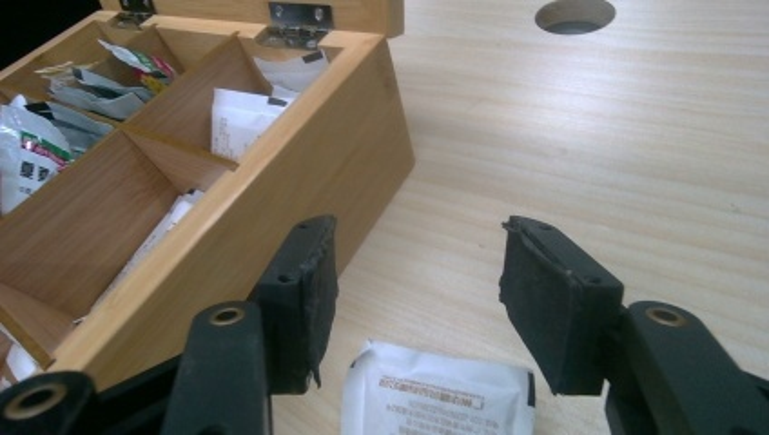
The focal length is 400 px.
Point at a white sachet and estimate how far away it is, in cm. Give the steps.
Location: (439, 392)
Edge pixels: (343, 387), (534, 387)
Size in pixels = 534 − 343 = 191 px
Physical size ≈ 6.3 cm
Depth = focal length × physical size ÷ size in pixels = 400 × 6.3 ÷ 191 = 13.2 cm
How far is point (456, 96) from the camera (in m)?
0.240
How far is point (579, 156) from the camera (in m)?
0.193
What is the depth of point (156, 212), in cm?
17.9
